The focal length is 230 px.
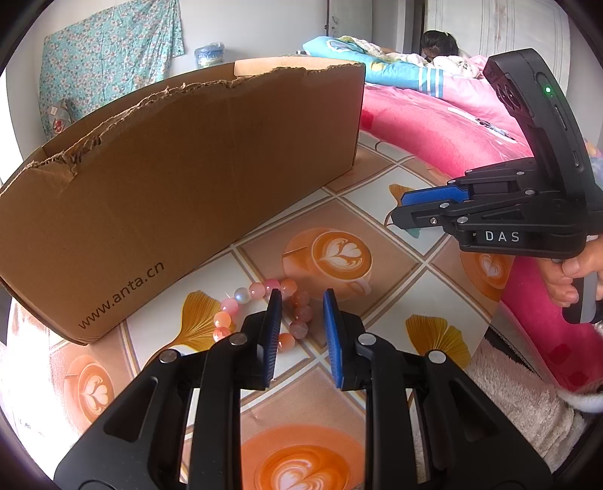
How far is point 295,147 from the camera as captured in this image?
15.5 cm

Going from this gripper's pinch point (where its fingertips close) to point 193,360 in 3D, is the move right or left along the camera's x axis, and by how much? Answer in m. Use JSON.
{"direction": "left", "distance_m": 0.038}

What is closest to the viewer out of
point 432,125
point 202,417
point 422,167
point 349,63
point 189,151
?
point 202,417

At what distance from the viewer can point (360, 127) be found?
372mm

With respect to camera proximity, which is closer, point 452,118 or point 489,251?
point 489,251

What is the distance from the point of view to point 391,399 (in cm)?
4.8

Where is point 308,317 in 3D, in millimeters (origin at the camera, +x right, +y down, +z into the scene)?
(3, 43, 123)

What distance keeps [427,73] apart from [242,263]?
28.12 inches

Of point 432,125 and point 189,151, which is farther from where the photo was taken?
point 432,125

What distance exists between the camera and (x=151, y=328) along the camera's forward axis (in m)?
0.114

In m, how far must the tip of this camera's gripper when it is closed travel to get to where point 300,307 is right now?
0.005

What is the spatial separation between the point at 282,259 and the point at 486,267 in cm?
16.4

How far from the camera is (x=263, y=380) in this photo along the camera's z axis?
0.062 m

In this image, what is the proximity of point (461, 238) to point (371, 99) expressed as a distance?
1.220 ft

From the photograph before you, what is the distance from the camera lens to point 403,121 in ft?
1.031

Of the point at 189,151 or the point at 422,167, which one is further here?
the point at 422,167

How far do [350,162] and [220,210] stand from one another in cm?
14.6

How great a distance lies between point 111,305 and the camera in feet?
0.333

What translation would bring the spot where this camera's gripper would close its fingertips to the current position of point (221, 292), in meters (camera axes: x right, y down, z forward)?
(-0.051, -0.002, 0.004)

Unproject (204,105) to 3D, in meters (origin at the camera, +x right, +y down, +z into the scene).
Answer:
(-0.048, -0.065, 0.090)

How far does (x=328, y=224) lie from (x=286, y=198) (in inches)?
1.52

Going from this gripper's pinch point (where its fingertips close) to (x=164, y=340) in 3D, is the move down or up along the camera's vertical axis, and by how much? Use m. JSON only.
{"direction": "down", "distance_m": 0.025}

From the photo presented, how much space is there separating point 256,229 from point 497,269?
203 millimetres

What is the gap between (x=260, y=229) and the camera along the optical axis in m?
0.172

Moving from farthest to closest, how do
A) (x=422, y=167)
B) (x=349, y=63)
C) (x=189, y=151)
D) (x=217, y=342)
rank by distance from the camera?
(x=422, y=167)
(x=349, y=63)
(x=189, y=151)
(x=217, y=342)

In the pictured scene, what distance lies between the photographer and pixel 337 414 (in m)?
0.088

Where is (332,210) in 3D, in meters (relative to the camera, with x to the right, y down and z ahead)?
(0.024, -0.024, 0.189)
